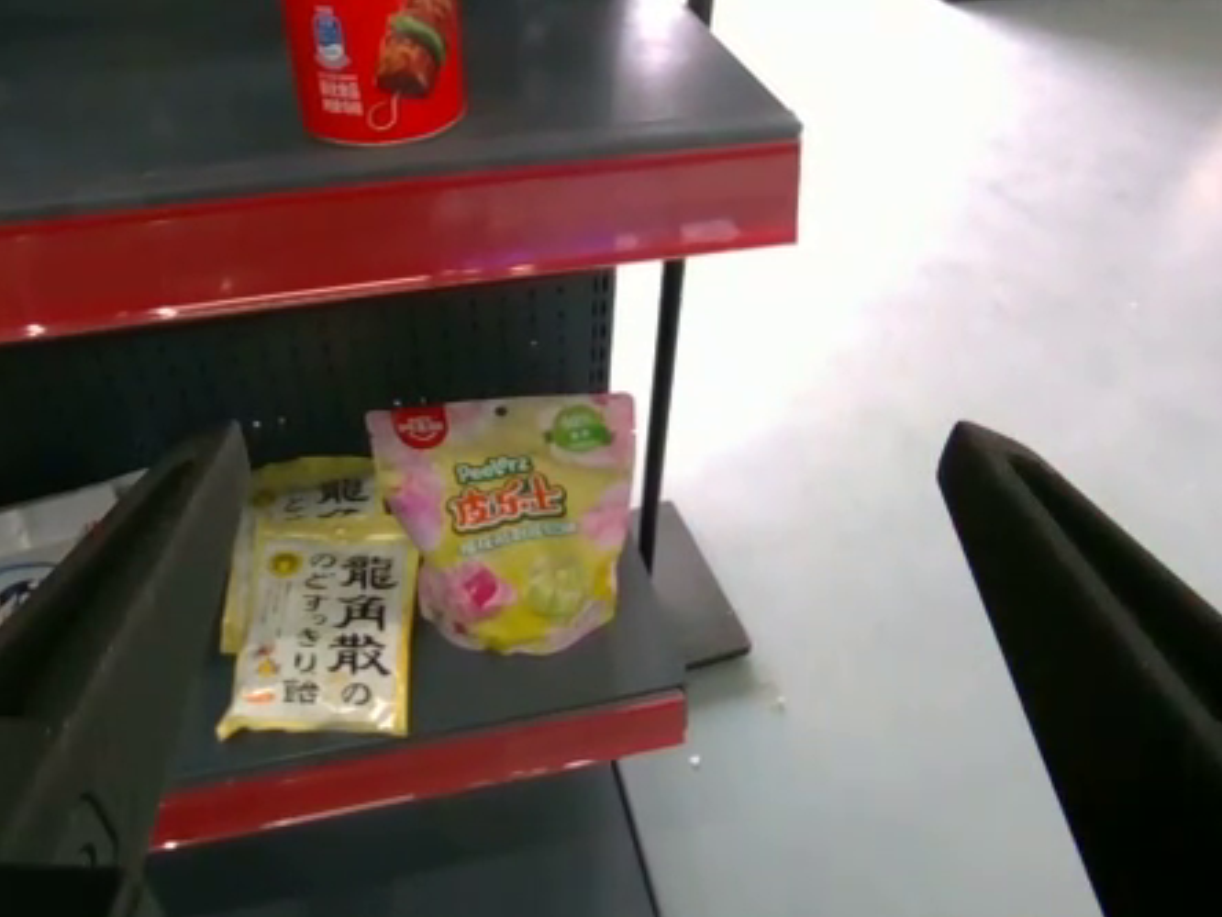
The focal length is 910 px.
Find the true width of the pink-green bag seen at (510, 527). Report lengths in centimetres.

Just about 15.1 cm.

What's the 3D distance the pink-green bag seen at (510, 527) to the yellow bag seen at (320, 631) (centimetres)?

Roughly 17.0 cm.

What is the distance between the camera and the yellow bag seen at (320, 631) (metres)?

Around 0.671 m.

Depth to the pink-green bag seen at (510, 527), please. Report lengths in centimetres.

It's about 62.3 cm away.

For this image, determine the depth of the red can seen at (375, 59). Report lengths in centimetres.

That's 31.9 cm.

